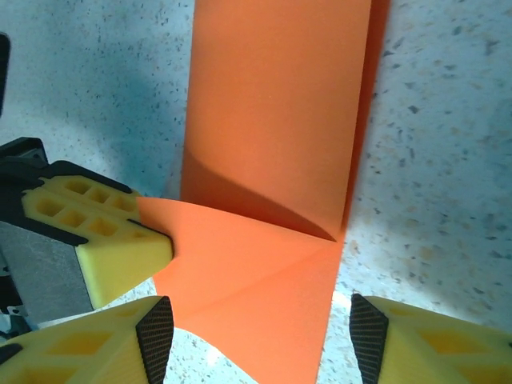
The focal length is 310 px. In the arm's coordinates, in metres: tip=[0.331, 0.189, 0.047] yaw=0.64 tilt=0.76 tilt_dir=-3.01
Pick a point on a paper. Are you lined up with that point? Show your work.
Paper: pixel (278, 115)
Where the gripper would land if lowered straight down: (326, 273)
Offset right in the image ~ -0.021 m
Offset up in the image ~ 0.063 m
Image right, in the arm's axes = (cos(yaw), sin(yaw)) = (cos(0.64), sin(0.64)) = (0.802, 0.597)
Image up, in the arm's axes = (-sin(yaw), cos(yaw)) = (-0.597, 0.802)
Move = offset right * image right + offset up * image up = -0.021 * (0.802, 0.597) + 0.063 * (-0.597, 0.802) = (-0.054, 0.038) m
Goal = tip + move = (0.331, 0.189) + (-0.054, 0.038) = (0.277, 0.227) m
Distance to move = sqrt((-0.054)**2 + 0.038**2) = 0.066 m
Lined up (within 0.02 m)? 0.066 >= 0.02, so no
